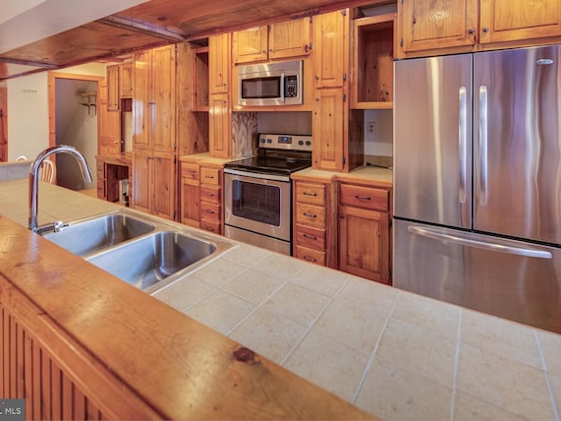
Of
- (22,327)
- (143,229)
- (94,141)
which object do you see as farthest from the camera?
(94,141)

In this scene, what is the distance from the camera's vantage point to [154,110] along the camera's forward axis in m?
4.12

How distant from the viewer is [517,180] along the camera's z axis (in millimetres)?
2098

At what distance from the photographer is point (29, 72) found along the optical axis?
251 cm

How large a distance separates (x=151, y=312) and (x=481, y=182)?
213cm

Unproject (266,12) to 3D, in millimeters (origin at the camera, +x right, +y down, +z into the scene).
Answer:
(-44, -622, 1143)

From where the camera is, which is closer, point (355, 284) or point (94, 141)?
point (355, 284)

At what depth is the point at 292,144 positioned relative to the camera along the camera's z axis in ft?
12.4

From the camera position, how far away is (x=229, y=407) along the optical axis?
1.50 ft

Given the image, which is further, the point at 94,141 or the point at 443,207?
the point at 94,141

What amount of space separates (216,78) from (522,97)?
2730 millimetres

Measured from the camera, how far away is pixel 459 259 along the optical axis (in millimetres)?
2335

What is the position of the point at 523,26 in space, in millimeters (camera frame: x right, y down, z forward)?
(1402, -1066, 2143)

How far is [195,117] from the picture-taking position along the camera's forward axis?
4140mm

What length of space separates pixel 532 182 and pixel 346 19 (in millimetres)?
1801

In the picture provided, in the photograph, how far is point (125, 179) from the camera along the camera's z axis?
17.8 ft

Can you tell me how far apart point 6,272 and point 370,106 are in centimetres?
265

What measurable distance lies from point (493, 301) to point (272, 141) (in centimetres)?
255

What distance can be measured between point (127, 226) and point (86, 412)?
1.47 m

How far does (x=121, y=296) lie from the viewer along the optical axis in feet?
2.36

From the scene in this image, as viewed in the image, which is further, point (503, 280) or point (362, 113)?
point (362, 113)

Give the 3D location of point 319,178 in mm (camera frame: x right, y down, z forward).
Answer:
(311, -254, 2902)

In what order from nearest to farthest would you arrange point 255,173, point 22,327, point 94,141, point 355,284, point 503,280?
point 22,327 < point 355,284 < point 503,280 < point 255,173 < point 94,141
